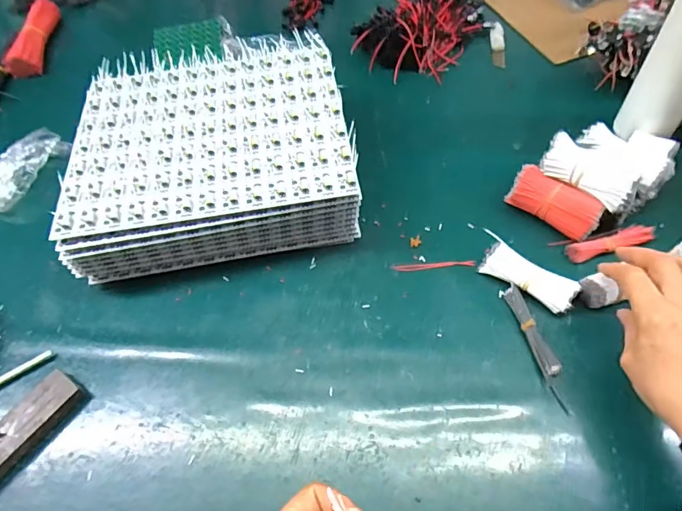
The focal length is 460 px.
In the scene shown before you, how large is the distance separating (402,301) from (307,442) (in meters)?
0.162

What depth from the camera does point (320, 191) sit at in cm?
43.7

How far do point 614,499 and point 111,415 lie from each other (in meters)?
0.427

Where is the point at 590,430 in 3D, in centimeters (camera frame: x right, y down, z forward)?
(20.9, 14.7, 38.3)

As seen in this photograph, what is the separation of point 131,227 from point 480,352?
1.142ft

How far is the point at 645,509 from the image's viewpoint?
350mm

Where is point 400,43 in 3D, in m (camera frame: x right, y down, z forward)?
(0.084, -0.301, 0.649)

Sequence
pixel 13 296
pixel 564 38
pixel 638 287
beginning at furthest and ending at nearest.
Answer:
pixel 564 38
pixel 13 296
pixel 638 287

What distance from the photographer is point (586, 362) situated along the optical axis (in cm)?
41.8

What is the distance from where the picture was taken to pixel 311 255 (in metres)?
0.502

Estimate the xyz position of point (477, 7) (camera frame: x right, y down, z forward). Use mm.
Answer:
(216, -392, 723)

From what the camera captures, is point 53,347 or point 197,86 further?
point 197,86

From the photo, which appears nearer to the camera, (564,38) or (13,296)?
(13,296)

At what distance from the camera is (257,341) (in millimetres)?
444

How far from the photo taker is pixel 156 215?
0.431m

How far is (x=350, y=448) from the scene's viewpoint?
1.273 feet

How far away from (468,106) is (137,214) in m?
0.450

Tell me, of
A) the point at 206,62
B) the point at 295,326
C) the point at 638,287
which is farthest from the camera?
the point at 206,62

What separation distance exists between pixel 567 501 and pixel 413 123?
0.454 metres

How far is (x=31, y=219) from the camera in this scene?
1.884ft

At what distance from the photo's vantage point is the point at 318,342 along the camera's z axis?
0.443 m

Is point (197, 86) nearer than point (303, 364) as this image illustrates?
No

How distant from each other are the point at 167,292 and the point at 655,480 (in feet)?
1.544
